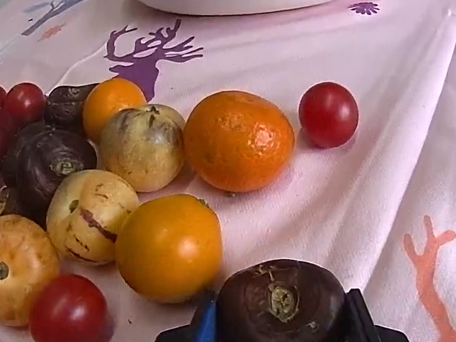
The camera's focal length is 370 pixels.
[request] As the frame is displayed, does the dark purple fruit near (x=282, y=327) sit down or up from the smooth orange round fruit near (x=239, y=139)?
[reply] Down.
[request] Does the smooth orange round fruit near (x=239, y=139) stay within the width that fits between gripper fingers opened to 3 in?
[reply] Yes.
